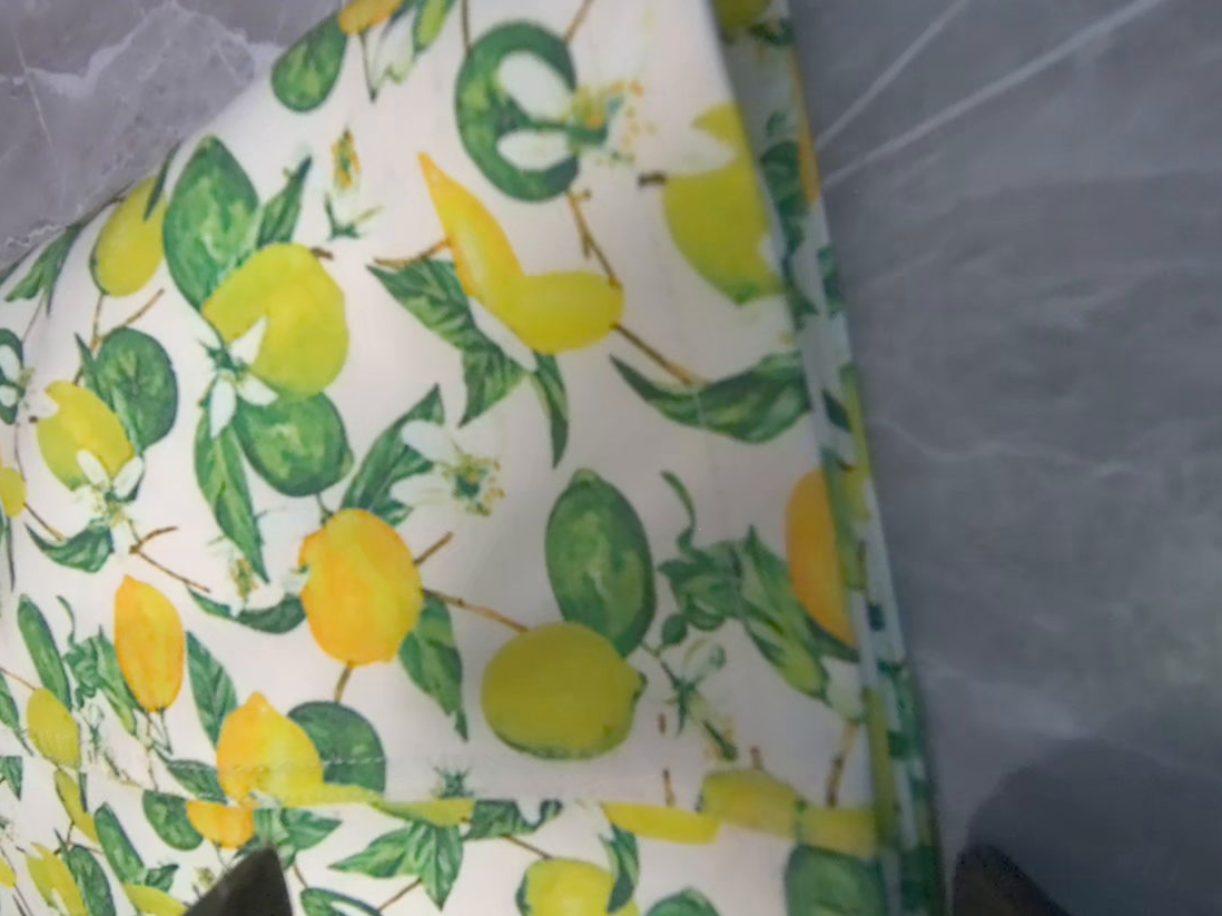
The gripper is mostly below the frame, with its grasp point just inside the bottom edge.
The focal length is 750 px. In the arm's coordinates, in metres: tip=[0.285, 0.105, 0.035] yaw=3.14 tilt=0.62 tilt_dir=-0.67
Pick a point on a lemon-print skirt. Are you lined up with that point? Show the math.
Lemon-print skirt: pixel (344, 539)
Where the gripper would land if lowered straight down: (635, 857)
Error right in the picture ≈ -0.041 m
Error up in the picture ≈ 0.038 m
Picture right, in the arm's axes = (cos(yaw), sin(yaw)) = (cos(3.14), sin(3.14)) = (-1.000, 0.002)
Picture up, in the arm's axes = (-sin(yaw), cos(yaw)) = (-0.002, -1.000)
Move = error right × picture right + error up × picture up = -0.041 × (-1.000, 0.002) + 0.038 × (-0.002, -1.000) = (0.041, -0.038) m
New position = tip + move = (0.285, 0.105) + (0.041, -0.038) = (0.326, 0.067) m
Distance to move = √(0.041² + (-0.038)²) = 0.056 m
Lined up (within 0.02 m)? 0.056 ≥ 0.02, so no
